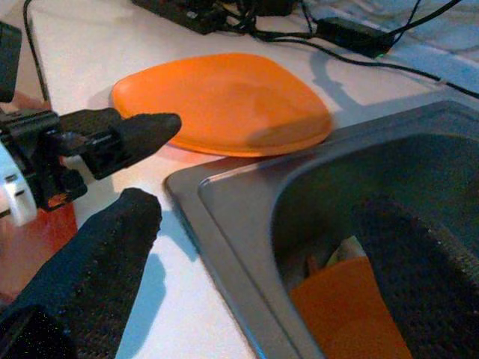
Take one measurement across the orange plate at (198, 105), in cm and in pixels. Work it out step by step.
Real size ≈ 22.7 cm
Endpoints: (114, 105), (323, 105)
Size in pixels = 323 − 114 = 209 px
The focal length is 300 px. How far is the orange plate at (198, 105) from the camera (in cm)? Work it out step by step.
Distance = focal length × real size / size in pixels = 300 × 22.7 / 209 = 32.6 cm
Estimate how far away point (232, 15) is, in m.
0.55
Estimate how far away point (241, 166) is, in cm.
26.6
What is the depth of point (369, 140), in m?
0.32
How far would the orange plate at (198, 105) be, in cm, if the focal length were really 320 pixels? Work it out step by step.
Distance = focal length × real size / size in pixels = 320 × 22.7 / 209 = 34.8 cm
